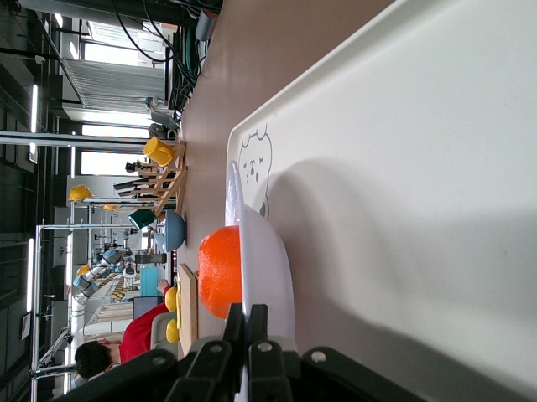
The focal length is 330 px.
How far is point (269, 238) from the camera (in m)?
0.201
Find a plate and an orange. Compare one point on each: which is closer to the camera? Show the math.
Plate: at (270, 251), depth ≈ 19.2 cm
Orange: at (221, 273), depth ≈ 21.7 cm
Depths: 19.2 < 21.7
Answer: plate
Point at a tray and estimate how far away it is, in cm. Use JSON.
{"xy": [403, 167], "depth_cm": 14.1}
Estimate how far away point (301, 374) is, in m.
0.108
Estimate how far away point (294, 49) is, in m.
0.260
